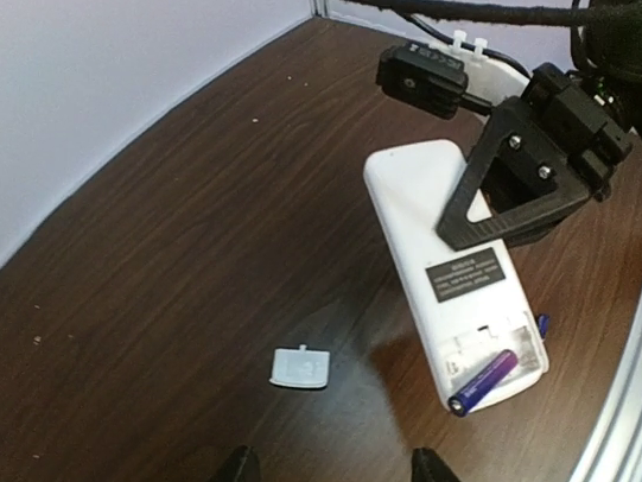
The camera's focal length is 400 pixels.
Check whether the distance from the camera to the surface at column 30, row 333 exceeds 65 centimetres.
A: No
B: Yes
A
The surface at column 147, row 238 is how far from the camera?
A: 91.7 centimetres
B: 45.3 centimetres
B
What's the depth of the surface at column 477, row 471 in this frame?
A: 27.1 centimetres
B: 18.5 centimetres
A
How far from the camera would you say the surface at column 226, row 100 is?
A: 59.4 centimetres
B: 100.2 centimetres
A
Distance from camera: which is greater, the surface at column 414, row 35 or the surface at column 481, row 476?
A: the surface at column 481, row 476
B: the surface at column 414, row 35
B
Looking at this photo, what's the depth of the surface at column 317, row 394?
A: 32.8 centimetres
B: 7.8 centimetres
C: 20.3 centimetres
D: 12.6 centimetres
A
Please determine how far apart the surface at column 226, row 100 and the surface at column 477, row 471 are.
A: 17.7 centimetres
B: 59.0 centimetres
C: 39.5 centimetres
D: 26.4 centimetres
B
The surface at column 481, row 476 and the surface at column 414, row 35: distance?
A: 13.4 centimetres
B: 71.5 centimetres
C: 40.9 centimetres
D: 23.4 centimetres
B
